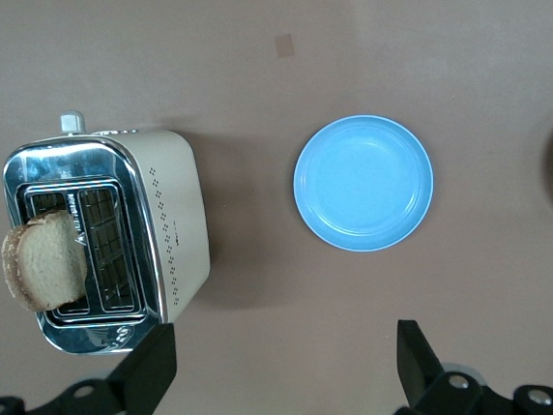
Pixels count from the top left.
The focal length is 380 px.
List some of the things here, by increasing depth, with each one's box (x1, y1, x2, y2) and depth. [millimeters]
- bread slice: [2, 211, 87, 311], 383 mm
- silver toaster: [3, 111, 210, 354], 390 mm
- blue plate: [294, 115, 433, 252], 548 mm

